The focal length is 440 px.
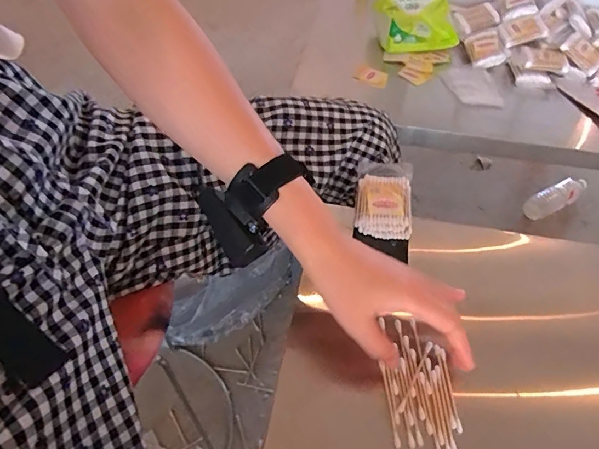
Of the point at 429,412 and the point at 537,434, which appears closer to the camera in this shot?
the point at 429,412

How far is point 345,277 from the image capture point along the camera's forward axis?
0.33 meters

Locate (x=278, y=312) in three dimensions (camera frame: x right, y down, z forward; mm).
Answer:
(-44, 194, 943)

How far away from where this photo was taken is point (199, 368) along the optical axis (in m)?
0.87

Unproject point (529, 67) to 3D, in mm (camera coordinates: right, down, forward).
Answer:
(385, -261, 719)

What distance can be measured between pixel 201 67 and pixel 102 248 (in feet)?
0.62

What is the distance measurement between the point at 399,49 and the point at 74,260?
61.8 cm

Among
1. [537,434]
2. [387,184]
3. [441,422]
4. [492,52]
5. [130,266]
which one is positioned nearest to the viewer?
[441,422]

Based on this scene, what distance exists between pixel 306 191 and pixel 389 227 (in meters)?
0.15

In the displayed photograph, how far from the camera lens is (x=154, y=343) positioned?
432mm

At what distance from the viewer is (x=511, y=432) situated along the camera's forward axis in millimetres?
1351

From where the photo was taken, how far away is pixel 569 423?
4.325 ft

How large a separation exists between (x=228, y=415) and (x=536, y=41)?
34.48 inches

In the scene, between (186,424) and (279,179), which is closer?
(279,179)

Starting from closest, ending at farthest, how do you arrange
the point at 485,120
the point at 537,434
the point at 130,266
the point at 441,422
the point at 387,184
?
the point at 441,422, the point at 130,266, the point at 387,184, the point at 485,120, the point at 537,434

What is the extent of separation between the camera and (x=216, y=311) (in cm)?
85.4

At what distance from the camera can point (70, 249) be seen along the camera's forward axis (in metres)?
0.38

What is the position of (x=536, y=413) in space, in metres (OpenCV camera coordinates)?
(0.798, 0.637, 1.372)

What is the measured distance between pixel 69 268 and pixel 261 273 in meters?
0.55

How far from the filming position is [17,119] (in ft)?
1.18

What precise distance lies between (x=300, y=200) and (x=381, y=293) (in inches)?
3.69

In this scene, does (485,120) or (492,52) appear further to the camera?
(485,120)

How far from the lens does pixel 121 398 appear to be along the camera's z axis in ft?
1.21
